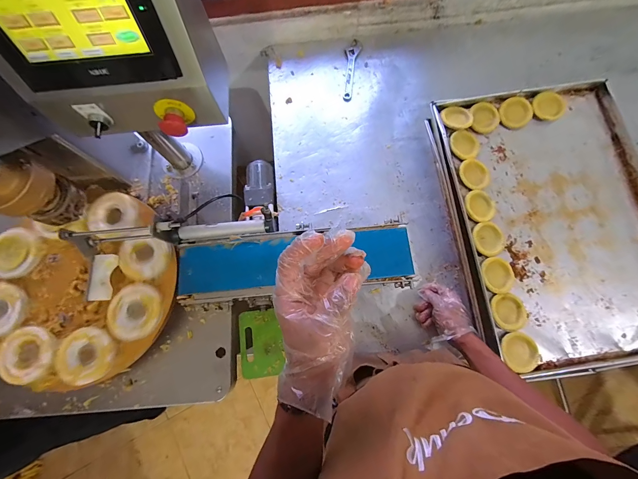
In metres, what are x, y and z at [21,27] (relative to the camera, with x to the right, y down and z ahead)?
(-0.344, -0.245, 0.322)

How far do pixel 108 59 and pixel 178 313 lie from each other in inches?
17.77

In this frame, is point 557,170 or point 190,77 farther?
point 557,170

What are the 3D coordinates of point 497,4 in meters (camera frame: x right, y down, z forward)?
(0.472, -0.621, 0.735)

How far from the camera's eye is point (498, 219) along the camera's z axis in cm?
61.2

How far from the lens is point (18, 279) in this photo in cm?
55.8

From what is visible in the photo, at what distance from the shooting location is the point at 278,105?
2.469 feet

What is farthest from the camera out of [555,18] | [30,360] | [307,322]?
[555,18]

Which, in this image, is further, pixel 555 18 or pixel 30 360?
pixel 555 18

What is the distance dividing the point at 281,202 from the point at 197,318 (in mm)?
324

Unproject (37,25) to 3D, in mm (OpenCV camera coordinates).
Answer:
(-324, -246, 320)

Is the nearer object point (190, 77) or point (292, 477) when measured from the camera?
point (292, 477)

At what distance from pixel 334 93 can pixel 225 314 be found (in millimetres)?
625

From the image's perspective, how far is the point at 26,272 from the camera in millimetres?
560

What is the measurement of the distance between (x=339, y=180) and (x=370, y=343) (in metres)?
0.390

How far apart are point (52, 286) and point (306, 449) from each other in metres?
0.613

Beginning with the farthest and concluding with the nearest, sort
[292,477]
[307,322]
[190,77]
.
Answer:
[190,77], [292,477], [307,322]

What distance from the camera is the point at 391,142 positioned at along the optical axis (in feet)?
2.348

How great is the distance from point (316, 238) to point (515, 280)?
0.537m

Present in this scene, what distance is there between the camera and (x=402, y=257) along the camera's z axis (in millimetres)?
575

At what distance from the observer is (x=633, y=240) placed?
1.955ft

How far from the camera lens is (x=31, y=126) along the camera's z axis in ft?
1.456

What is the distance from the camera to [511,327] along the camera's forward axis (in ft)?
1.762
